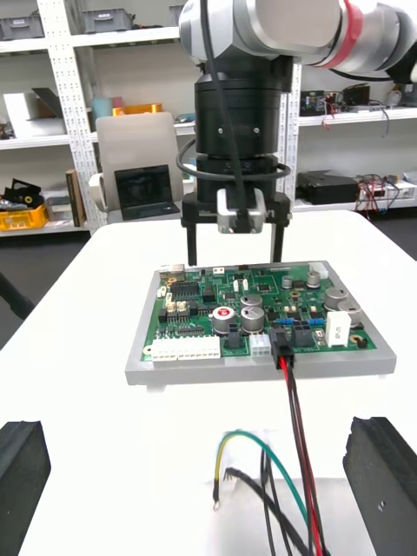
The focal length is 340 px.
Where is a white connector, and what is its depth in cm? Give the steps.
Position in the image: (258, 344)
Opposite edges: (249, 344), (270, 344)
Span in pixels = 270 - 249 = 21 px
Actual span ≈ 1.5 cm
Distance = focal length * actual span / span in pixels = 340 * 1.5 / 21 = 24.3 cm
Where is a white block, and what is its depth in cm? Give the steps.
Position in the image: (338, 327)
Opposite edges: (338, 311), (338, 345)
Span in pixels = 345 - 311 = 34 px
Actual span ≈ 2.5 cm
Distance = focal length * actual span / span in pixels = 340 * 2.5 / 34 = 25.0 cm
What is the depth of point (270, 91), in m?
0.314
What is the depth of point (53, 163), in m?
2.521
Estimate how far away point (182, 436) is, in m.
0.360
